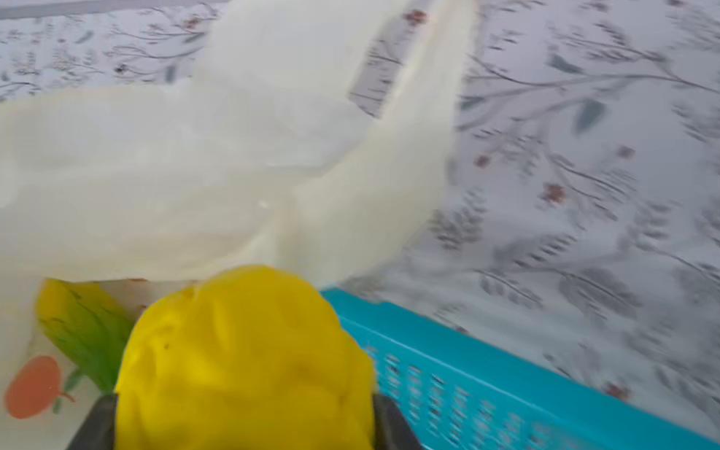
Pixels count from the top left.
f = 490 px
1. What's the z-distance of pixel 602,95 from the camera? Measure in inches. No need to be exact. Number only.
15
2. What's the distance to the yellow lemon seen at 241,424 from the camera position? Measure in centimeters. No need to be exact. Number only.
8
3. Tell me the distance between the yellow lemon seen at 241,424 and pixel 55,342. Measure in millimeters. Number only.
341
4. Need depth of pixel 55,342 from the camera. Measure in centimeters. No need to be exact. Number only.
34
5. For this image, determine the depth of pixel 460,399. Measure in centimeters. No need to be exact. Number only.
25
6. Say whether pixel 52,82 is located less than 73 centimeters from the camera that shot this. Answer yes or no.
yes
